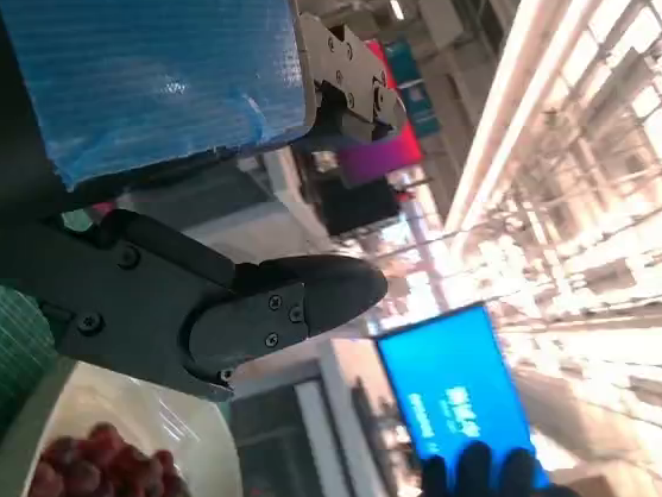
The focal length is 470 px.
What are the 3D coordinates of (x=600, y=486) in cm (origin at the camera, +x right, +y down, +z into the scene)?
(204.0, 180.2, 356.2)

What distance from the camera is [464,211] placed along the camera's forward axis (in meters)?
5.626

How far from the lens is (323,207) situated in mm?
2166

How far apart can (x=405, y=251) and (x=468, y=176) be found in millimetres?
1141

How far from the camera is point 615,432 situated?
509.1cm

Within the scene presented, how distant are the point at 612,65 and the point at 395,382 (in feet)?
10.885

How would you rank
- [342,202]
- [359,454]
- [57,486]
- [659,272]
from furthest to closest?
[659,272]
[342,202]
[359,454]
[57,486]

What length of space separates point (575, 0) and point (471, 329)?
9.581 feet

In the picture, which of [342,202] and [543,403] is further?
[543,403]

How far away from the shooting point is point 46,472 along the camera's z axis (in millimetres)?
237

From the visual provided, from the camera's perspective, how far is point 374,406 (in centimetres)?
165.1

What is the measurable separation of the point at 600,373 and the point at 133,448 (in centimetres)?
561.2

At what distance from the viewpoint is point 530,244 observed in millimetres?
5572

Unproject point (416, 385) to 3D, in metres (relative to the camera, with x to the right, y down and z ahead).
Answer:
(0.265, 0.425, 1.454)

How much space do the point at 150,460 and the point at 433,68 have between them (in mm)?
5793

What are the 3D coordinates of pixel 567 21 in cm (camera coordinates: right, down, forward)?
(173.1, -165.8, 340.2)

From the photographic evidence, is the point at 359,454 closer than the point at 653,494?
Yes

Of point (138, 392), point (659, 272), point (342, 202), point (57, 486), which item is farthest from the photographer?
point (659, 272)

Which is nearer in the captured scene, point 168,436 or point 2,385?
point 2,385

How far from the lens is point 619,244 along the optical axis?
4173 millimetres

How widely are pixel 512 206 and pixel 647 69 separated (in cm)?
249.0

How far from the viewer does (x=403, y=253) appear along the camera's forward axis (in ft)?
18.611

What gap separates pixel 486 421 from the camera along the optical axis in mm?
1419
